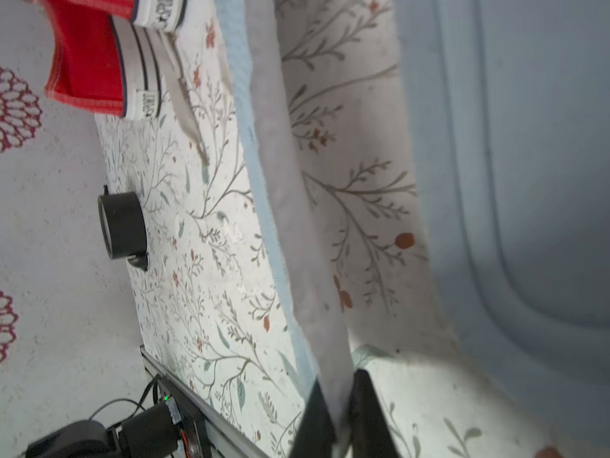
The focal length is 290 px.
<question>On which side, left or right, of the fingers is the red sneaker at x=103, y=71?
(A) right (B) left</question>
<answer>(B)</answer>
<question>If I want the jaws centered on the red sneaker at x=103, y=71 vertically in the wrist view, how far up or down do I go?
(A) up 3.2 inches (B) down 3.2 inches</question>
<answer>(A)</answer>
<question>Estimate the distance from the camera to the red sneaker at x=103, y=71.
(A) 5.8 inches (B) 9.7 inches</question>
<answer>(B)</answer>
